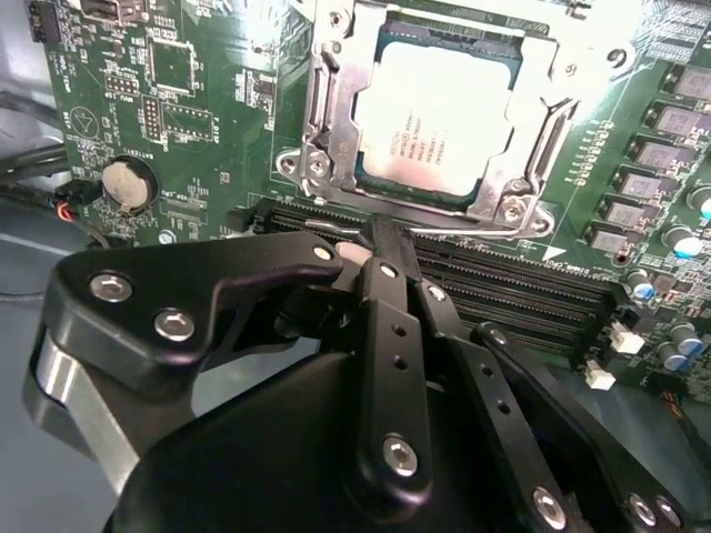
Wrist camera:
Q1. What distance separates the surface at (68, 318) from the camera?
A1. 6.4 cm.

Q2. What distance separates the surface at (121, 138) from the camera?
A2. 17.4 cm.

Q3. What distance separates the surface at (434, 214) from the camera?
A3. 16.3 cm.

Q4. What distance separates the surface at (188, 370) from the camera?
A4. 6.7 cm.

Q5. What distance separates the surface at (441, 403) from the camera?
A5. 8.9 cm.

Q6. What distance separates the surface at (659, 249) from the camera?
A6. 15.5 cm.

